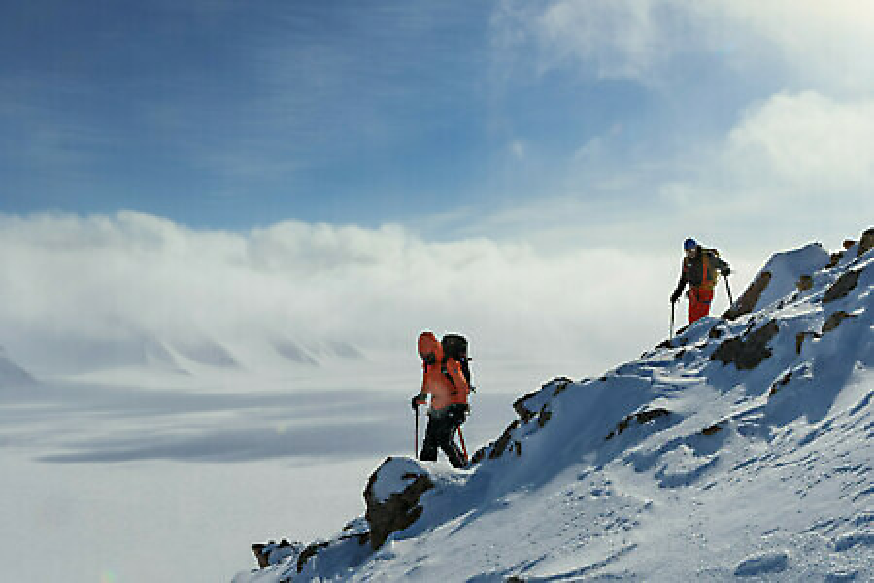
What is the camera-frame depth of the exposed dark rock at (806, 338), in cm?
807.8
